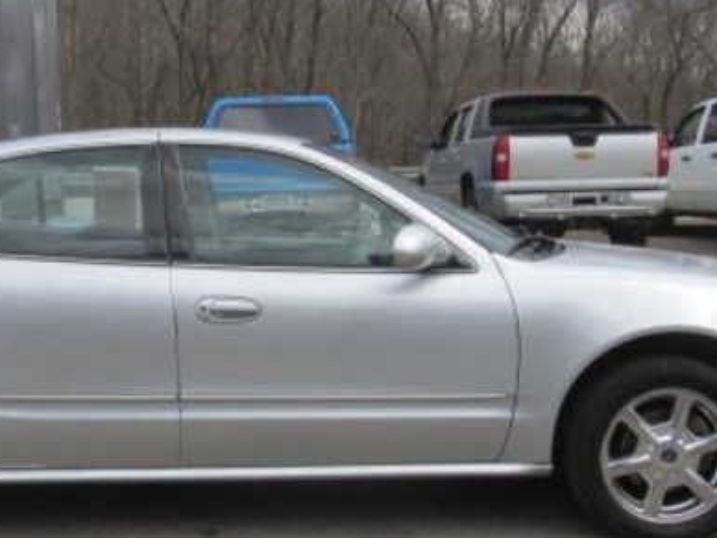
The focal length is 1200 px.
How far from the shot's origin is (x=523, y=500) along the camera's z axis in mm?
5028

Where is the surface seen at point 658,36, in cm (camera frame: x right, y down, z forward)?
(798, -621, 3316)

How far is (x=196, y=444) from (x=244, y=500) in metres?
0.74

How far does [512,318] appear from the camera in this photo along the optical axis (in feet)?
14.4

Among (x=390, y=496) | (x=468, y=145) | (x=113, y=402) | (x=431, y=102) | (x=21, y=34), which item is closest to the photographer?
(x=113, y=402)

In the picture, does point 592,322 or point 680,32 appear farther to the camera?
point 680,32

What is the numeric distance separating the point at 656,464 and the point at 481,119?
34.8 ft

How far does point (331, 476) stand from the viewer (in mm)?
4423

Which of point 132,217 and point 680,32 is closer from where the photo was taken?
point 132,217

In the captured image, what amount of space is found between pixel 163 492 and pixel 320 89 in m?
26.5

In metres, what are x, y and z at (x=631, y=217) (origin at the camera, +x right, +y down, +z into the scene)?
(2.82, -0.53, 12.84)

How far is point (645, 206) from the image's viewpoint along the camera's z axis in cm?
1280

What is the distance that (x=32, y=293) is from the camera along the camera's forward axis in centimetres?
427

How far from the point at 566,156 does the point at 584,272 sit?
8355mm

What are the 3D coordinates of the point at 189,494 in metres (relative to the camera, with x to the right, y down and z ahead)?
(-0.72, 0.96, 5.06)

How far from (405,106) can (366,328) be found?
28.8 meters

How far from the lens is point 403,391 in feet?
14.4

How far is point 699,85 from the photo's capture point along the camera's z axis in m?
33.4

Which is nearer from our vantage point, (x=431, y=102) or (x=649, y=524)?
(x=649, y=524)

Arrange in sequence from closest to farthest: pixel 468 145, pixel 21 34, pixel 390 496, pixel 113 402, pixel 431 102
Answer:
pixel 113 402 < pixel 390 496 < pixel 21 34 < pixel 468 145 < pixel 431 102

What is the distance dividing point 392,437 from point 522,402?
1.59 ft

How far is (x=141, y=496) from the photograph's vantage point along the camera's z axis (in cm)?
502

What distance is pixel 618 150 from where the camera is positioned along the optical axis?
502 inches
